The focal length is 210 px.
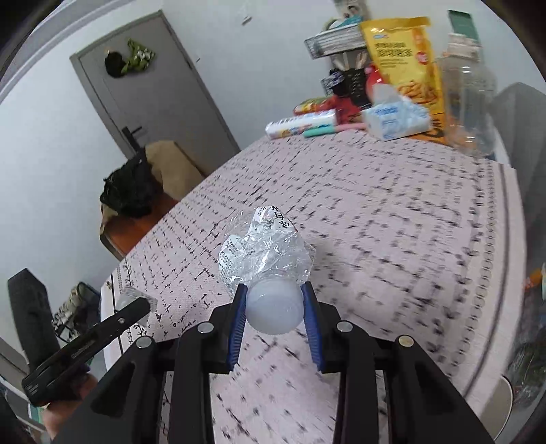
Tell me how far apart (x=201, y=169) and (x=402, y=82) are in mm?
726

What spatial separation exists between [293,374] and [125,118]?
5.927 ft

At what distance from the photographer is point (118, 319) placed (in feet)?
0.468

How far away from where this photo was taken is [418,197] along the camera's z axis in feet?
0.758

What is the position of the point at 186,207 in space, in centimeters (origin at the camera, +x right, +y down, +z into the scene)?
(-21.4, -6.5, 48.3)

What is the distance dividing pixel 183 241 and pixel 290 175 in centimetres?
24.2

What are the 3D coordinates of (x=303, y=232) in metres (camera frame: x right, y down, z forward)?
(0.039, -0.002, 0.274)

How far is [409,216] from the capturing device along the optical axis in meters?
0.219

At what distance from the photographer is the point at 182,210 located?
1.584ft

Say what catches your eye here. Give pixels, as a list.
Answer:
- yellow bag (403, 55)

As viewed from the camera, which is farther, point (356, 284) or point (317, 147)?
point (317, 147)

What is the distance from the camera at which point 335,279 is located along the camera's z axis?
20.9cm

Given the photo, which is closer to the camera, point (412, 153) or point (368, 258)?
point (368, 258)

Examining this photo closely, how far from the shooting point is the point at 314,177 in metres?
0.351

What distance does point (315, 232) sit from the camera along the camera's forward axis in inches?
10.40

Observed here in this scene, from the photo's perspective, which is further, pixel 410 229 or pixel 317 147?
pixel 317 147

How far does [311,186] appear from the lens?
0.336m

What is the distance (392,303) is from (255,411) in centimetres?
16.2
